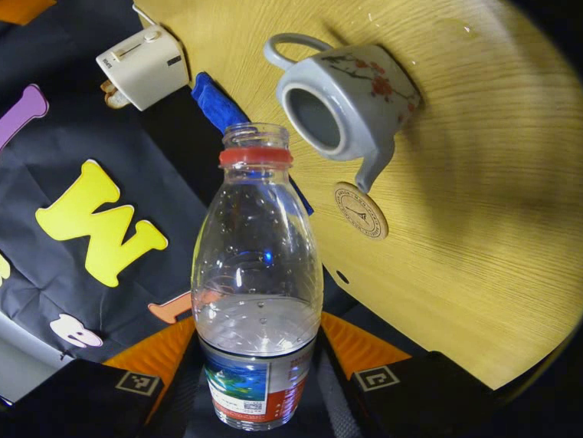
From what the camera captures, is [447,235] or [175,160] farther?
[175,160]

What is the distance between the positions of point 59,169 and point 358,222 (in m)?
0.75

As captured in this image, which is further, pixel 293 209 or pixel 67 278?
pixel 67 278

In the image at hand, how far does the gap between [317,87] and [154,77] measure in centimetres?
43.9

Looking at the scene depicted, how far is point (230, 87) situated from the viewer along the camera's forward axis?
1.087 ft

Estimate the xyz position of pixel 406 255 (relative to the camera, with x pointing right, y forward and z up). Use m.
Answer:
(0.145, 0.278, -0.051)

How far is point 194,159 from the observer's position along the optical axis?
0.56 meters

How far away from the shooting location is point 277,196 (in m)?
0.10

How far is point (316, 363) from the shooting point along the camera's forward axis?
10.1cm

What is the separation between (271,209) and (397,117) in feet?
0.25

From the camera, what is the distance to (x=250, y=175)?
0.10 meters

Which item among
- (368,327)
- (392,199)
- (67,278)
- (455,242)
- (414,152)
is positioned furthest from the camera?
(368,327)

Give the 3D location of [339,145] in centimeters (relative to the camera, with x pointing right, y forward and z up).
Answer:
(2.4, 10.9, 3.9)

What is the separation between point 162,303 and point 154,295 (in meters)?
0.04

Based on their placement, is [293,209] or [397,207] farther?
[397,207]

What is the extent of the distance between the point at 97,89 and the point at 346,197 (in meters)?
0.68

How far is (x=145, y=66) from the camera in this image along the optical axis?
292 mm

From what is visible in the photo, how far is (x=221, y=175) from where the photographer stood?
1.972 feet

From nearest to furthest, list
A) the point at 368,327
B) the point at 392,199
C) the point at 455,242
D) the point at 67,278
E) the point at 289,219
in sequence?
the point at 289,219 → the point at 455,242 → the point at 392,199 → the point at 67,278 → the point at 368,327

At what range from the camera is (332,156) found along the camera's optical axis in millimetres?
121

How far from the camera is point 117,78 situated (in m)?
0.28

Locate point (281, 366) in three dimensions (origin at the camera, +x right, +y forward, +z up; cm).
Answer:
(-0.2, 9.2, -7.6)

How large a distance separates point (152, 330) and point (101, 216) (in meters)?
0.51
